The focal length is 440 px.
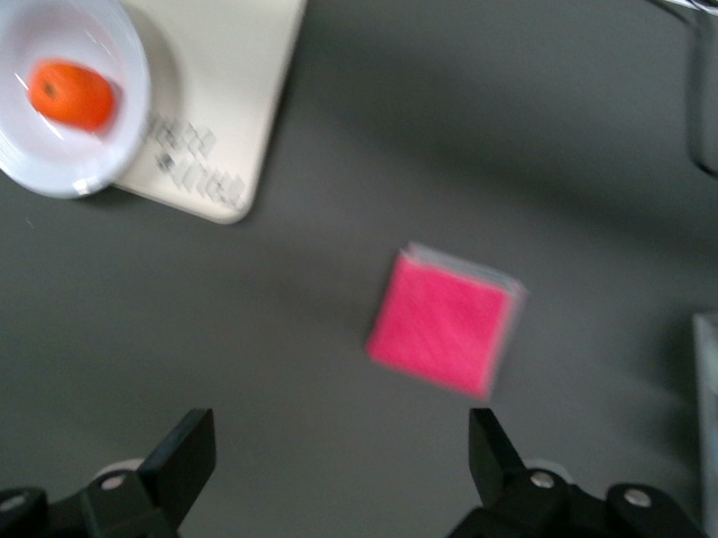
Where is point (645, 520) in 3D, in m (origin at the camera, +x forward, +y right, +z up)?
(0.088, 0.058, -0.051)

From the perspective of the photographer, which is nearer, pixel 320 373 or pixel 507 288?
pixel 507 288

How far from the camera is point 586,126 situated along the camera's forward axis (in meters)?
0.389

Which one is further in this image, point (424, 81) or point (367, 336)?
point (367, 336)

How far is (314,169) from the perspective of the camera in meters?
0.438

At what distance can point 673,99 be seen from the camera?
14.76 inches

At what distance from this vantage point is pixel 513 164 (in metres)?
0.405

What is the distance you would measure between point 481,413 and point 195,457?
0.092 meters

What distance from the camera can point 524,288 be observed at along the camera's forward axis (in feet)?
1.371

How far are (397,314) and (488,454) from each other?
0.995 feet

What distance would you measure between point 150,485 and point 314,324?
348 mm

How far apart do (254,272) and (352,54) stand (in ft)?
0.792

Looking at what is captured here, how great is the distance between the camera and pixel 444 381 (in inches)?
16.80

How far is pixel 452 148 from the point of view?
16.24 inches

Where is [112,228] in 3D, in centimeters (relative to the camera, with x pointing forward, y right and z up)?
(48.8, -28.2, 4.8)

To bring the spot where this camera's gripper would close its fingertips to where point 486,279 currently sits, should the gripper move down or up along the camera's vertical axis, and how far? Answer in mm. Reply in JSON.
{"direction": "up", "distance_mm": 51}

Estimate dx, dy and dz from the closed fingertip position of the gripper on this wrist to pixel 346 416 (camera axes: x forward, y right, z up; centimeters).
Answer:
(30.6, -0.7, -9.8)

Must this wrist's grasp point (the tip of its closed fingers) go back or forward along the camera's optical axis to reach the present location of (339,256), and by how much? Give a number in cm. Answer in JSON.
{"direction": "forward", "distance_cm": 28.2}

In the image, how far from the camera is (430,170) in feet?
1.374

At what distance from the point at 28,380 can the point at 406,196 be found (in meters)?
0.519

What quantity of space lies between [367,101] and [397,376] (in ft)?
0.913

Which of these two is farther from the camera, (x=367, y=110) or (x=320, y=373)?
(x=320, y=373)

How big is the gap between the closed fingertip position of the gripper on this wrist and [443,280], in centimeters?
26.9

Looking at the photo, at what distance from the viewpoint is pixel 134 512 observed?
9.4 cm

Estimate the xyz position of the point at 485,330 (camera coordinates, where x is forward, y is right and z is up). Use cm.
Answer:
(41.2, 11.7, -5.6)
